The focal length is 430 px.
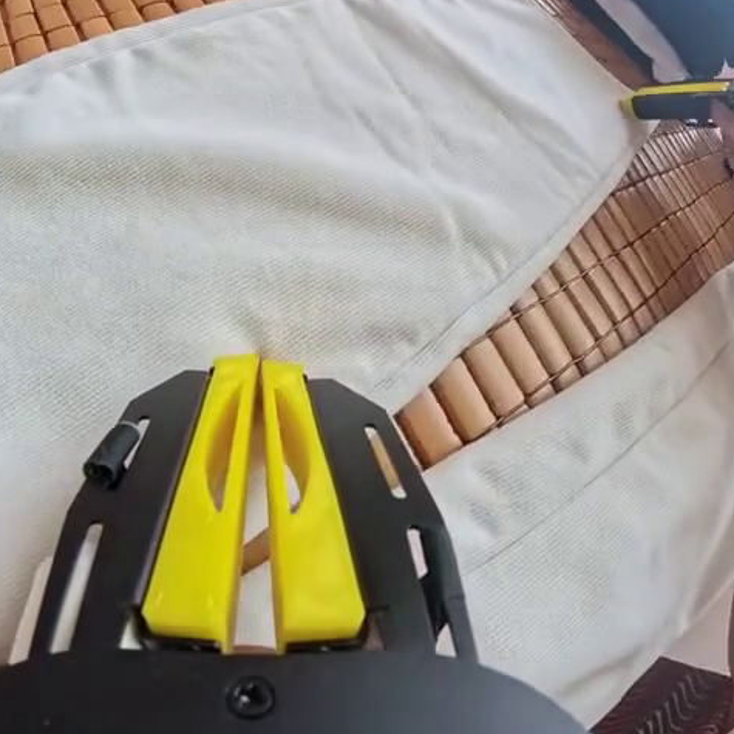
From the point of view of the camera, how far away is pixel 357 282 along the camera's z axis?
19.6 cm

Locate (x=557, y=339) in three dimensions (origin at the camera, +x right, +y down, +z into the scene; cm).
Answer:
(10.8, -1.5, 23.7)

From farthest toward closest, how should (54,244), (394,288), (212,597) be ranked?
(394,288), (54,244), (212,597)

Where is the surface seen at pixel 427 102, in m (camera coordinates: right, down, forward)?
(0.045, -0.166, 0.250)

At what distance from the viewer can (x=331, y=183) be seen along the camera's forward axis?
204mm

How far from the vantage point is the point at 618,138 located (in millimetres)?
336

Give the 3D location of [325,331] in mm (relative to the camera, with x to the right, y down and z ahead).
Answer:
(-18, -15, 184)

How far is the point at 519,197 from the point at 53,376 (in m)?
0.266

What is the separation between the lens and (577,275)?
25.9 centimetres

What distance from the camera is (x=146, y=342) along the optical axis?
0.497 ft

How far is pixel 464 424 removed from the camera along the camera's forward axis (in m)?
0.201

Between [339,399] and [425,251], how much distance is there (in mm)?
130

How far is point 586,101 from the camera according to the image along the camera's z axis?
0.336 m

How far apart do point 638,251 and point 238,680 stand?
0.361m

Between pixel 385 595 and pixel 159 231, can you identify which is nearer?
pixel 385 595

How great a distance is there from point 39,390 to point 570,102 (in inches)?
17.01

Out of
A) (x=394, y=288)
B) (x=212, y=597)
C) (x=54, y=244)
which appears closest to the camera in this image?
(x=212, y=597)

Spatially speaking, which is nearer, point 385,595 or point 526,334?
point 385,595

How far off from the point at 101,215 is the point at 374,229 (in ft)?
0.419

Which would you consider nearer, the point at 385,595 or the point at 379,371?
the point at 385,595

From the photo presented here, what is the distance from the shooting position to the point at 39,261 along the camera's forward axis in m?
0.141

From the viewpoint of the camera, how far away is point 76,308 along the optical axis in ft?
0.470

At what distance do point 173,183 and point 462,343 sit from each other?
155 mm
